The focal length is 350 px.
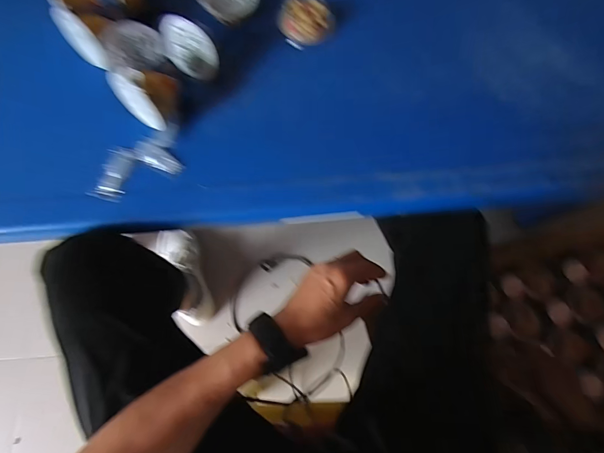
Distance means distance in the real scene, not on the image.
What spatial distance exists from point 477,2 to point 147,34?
53.1 centimetres

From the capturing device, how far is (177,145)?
414mm

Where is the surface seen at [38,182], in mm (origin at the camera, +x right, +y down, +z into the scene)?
(-406, -68, 540)

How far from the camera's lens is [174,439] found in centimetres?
31.9

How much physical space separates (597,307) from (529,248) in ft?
0.538

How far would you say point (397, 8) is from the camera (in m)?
0.648

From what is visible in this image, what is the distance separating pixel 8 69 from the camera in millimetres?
476

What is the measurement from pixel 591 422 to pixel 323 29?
1.968ft

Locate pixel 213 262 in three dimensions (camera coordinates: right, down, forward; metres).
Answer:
(-0.208, 0.085, 0.825)

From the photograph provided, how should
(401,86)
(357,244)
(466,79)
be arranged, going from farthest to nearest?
(357,244)
(401,86)
(466,79)

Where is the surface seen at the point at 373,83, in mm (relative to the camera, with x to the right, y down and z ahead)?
(146, -289, 695)

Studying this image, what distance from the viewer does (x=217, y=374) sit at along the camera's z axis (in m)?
0.329

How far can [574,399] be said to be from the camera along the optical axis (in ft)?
1.500

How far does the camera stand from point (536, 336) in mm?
669

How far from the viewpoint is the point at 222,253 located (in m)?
0.826

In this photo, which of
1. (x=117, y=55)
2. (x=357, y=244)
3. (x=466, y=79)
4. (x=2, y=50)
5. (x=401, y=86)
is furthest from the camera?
(x=357, y=244)

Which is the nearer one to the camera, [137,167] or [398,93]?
[137,167]

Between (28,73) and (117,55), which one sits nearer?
(117,55)

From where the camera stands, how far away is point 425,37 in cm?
63.9

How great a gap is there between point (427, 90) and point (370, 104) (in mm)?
113

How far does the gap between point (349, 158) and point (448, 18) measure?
307 mm

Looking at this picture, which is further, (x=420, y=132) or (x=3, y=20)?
(x=420, y=132)

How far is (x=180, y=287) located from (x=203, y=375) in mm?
309
